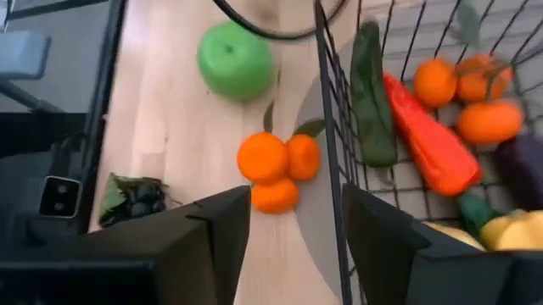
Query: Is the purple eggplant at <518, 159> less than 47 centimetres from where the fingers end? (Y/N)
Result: Y
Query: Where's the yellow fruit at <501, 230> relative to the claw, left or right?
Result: right
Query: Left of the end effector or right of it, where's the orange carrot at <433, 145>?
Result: right
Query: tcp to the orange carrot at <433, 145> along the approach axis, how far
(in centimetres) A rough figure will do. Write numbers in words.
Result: eleven centimetres
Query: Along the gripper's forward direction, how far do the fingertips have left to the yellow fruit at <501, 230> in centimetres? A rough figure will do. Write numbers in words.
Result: six centimetres
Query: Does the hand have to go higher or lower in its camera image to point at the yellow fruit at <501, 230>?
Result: down
